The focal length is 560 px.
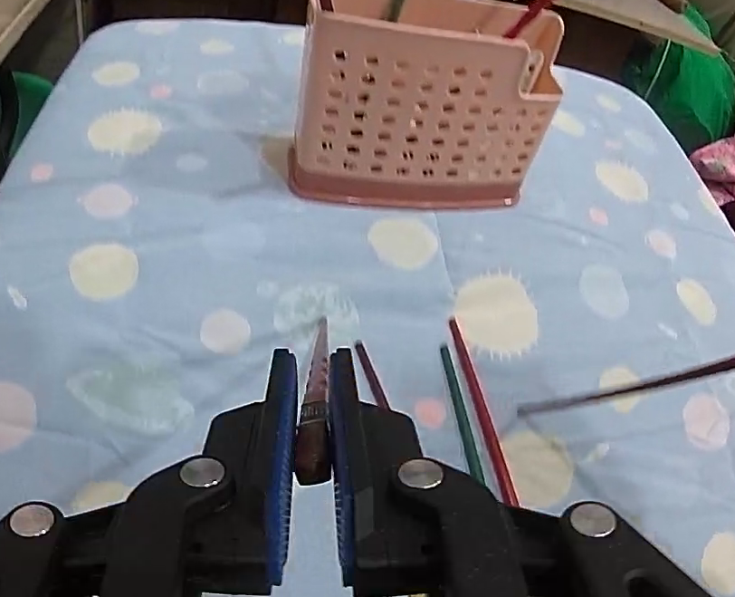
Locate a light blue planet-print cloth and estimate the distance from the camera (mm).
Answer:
(147, 320), 314 mm

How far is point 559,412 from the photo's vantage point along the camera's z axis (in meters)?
0.34

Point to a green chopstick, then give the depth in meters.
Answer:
(461, 415), 0.321 meters

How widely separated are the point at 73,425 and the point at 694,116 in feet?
4.07

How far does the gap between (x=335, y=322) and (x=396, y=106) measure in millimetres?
143

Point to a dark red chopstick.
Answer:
[316,397]

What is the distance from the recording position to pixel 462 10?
0.35 meters

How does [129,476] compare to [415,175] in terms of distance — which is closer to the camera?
[129,476]

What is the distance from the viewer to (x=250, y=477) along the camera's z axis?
0.264ft

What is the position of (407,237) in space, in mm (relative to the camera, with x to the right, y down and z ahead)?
(29, -43, 395)

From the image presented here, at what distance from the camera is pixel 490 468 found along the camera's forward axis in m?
0.31

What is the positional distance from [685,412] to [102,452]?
0.38 meters

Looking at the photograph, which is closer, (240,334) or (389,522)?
(389,522)

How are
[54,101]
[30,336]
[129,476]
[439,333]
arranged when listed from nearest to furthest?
[129,476], [30,336], [439,333], [54,101]

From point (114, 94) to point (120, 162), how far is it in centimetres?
9.7

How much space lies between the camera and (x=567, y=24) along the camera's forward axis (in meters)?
0.90

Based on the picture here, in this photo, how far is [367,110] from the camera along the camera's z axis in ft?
1.13

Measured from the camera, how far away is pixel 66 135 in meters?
0.39

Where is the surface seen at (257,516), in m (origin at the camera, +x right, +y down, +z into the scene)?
(-0.015, 0.031, 0.073)

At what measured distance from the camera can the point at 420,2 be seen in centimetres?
34.3

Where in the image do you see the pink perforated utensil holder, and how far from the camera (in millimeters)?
[424,116], 351 millimeters
